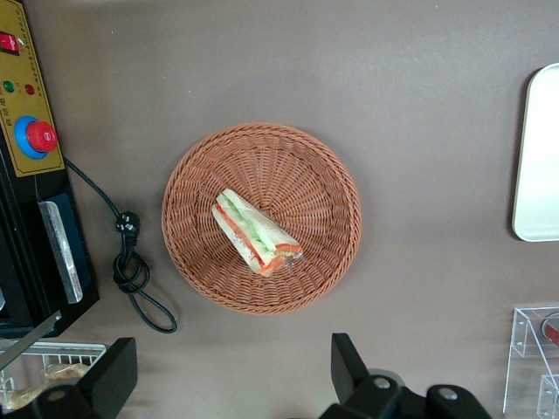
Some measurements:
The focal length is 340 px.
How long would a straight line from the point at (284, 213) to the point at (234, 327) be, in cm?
23 centimetres.

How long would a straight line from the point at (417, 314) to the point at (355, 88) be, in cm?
39 centimetres.

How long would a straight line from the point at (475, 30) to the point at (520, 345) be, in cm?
52 centimetres.

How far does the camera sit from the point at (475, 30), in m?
0.47 metres.

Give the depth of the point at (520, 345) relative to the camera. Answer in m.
0.59 metres.

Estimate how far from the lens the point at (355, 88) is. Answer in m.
0.50 metres.

